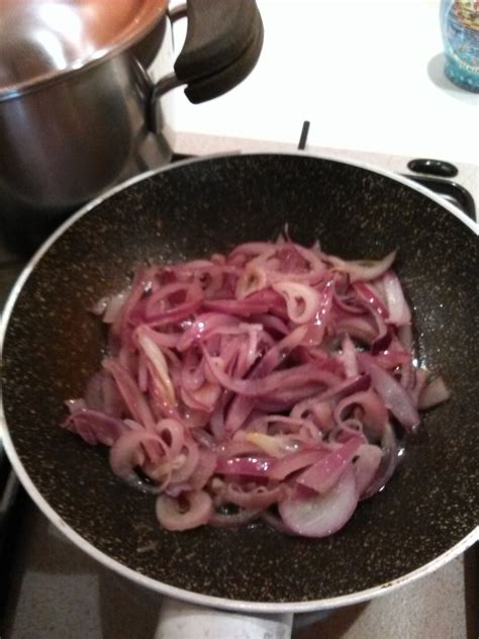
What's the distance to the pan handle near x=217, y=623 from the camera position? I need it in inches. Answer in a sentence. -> The z-distance from the camera to the pan handle near x=217, y=623 is 16.1 inches.
